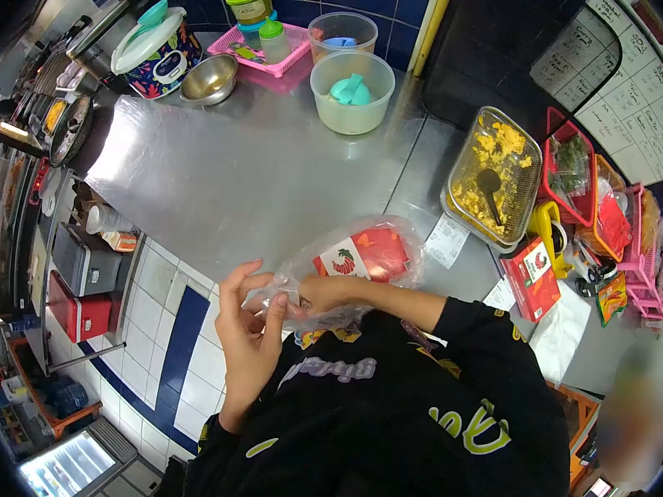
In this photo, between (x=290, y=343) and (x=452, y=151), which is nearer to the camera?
(x=290, y=343)

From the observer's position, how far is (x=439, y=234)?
50.2 centimetres

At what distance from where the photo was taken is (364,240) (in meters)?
0.45

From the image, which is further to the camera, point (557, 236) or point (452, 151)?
point (452, 151)

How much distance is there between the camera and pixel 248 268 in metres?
0.22

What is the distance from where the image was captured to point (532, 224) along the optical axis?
48.1 centimetres

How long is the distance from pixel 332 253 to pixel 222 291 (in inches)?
10.54

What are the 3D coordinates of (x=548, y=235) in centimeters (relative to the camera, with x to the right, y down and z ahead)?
(48.8, -3.0, 42.1)

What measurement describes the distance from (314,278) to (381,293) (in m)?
0.10

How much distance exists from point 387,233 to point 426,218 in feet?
0.44

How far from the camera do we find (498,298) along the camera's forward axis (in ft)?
1.61

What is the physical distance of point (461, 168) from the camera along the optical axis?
47.8cm

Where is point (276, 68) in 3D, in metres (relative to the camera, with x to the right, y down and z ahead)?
(-0.137, -0.433, 0.494)

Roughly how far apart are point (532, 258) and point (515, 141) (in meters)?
0.28

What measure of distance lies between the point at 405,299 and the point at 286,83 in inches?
23.78

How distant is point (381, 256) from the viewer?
17.69 inches

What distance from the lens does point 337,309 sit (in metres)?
0.36

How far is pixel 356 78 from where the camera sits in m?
0.44

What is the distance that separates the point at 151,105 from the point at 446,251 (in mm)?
946

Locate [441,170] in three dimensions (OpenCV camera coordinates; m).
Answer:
(0.257, -0.183, 0.544)
